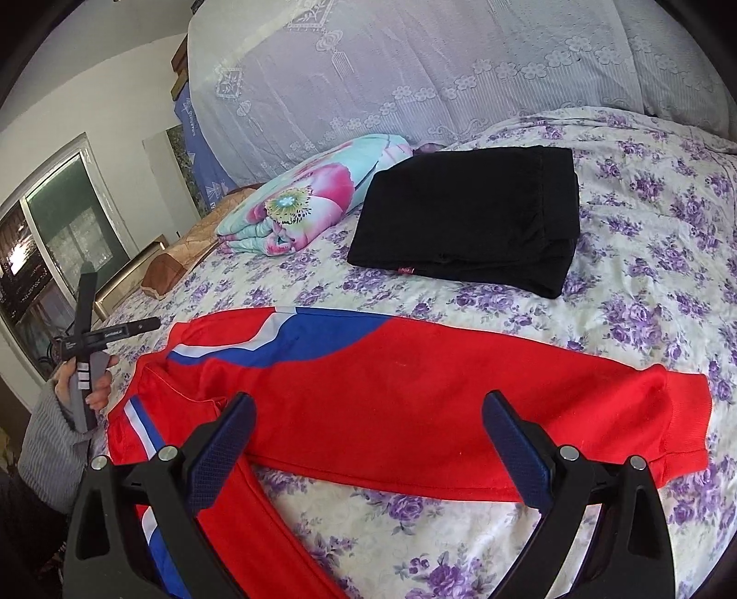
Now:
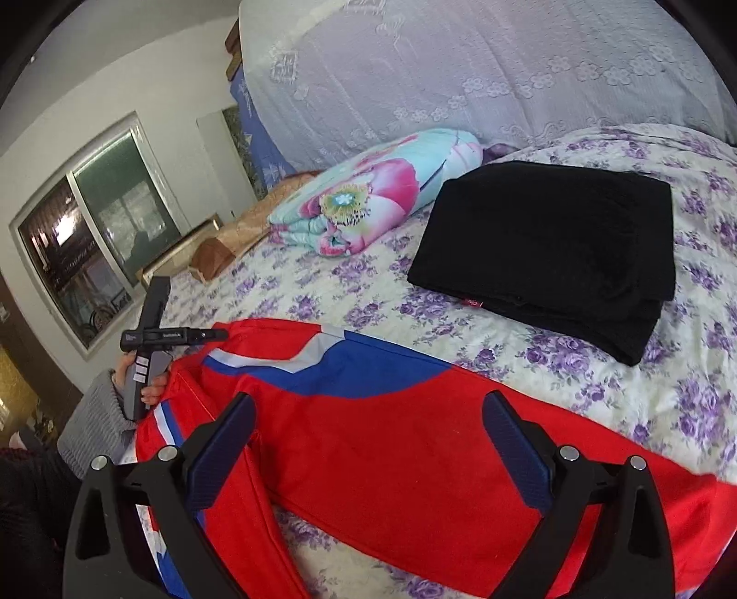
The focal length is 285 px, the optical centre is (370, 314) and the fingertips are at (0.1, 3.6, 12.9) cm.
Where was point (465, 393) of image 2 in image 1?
[407, 336]
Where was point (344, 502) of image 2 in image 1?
[313, 443]
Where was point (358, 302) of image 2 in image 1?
[305, 287]
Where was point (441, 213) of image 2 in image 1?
[372, 198]
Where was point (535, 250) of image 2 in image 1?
[454, 216]
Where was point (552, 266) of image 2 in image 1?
[469, 227]
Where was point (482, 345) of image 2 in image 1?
[417, 301]
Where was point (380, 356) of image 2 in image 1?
[329, 322]
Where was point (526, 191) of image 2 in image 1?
[444, 171]
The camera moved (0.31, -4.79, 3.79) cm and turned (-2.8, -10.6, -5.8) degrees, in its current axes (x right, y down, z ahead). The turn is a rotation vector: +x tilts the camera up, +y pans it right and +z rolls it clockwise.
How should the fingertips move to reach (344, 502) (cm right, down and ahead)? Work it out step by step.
In image 1: (313, 443)
Lens distortion: too large to triangulate
Depth ≈ 16.9 cm
Right of the camera ≈ -1.9 cm
Down from the camera ≈ 13.4 cm
Offset = (right, down, depth) - fingertips = (-1.9, 13.4, 16.9) - (0.1, 3.6, 12.9) = (-2.0, 9.8, 4.0) cm
Between the fingers? no
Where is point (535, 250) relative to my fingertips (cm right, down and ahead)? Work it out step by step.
In image 1: (454, 216)
Lens distortion: noticeable, but triangulation still works here
With the camera's turn undone = (454, 216) rotated by (2.8, 10.6, 5.8) degrees = (529, 204)
Parallax in y = 204 - 250 = -46 px
Pixels from centre = 204 - 314 = -110 px
Depth = (focal length * move down - pixels from centre * move ahead) / parallax = (285 * (-4.79) - (-110) * 3.79) / (-46) = (-1365.15 - (-416.9)) / (-46) = -948.25 / (-46) = 20.6 cm
Right of the camera ≈ 13.8 cm
Down from the camera ≈ -5.4 cm
Offset = (right, down, depth) - fingertips = (13.8, -5.4, 20.6) - (0.1, 3.6, 12.9) = (13.7, -9.0, 7.7) cm
Between the fingers? no
